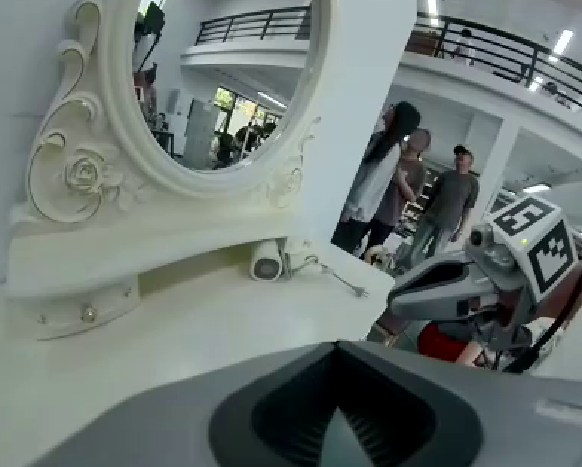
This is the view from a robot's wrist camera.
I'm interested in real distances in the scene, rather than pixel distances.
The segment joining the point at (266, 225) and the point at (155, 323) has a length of 36 centimeters.
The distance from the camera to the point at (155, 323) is 32 centimeters.
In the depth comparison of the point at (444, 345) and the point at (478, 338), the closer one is the point at (478, 338).
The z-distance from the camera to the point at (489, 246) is 18 centimeters.
